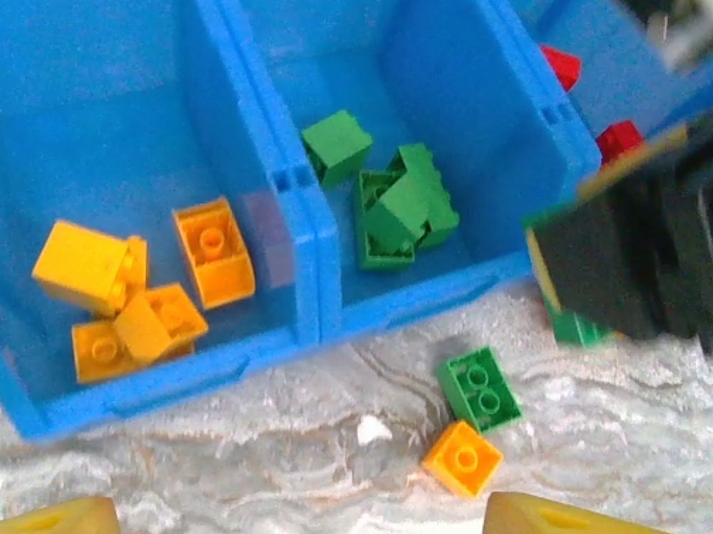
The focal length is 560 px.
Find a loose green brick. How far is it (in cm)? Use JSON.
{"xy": [480, 387], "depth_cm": 33.5}
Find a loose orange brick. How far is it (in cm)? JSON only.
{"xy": [463, 458], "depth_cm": 32.5}
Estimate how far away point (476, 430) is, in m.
0.326
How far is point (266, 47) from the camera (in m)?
0.395
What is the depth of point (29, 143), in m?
0.360
